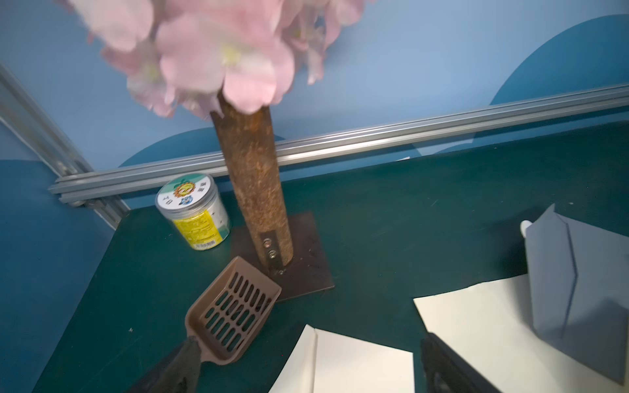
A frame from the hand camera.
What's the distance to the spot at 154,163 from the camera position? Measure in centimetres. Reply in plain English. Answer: In camera coordinates, the spot at 154,163 has a depth of 35.9cm.
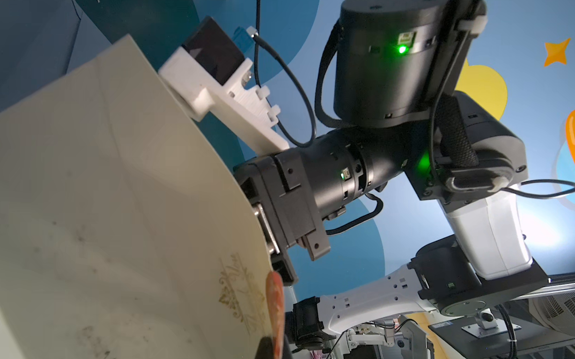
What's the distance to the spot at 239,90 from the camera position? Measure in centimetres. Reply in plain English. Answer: In camera coordinates, the spot at 239,90 has a depth of 16.2cm.
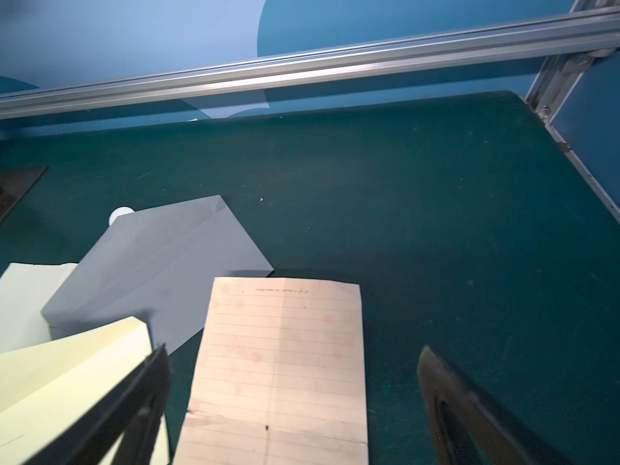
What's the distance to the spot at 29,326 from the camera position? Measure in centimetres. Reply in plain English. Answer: In camera coordinates, the spot at 29,326 has a depth of 26.6cm.
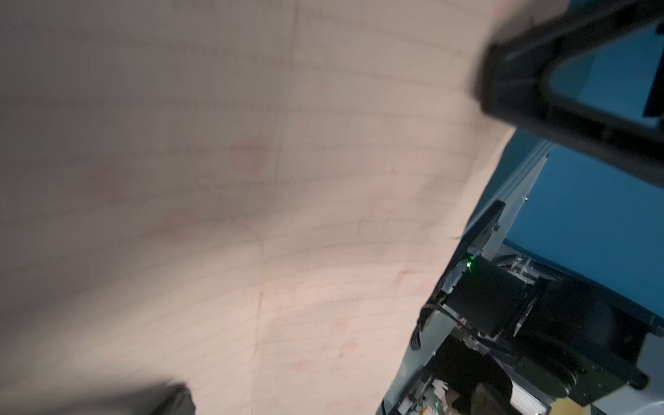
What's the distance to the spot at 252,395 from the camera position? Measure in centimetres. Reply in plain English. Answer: In camera coordinates, the spot at 252,395 has a depth of 11.8cm.
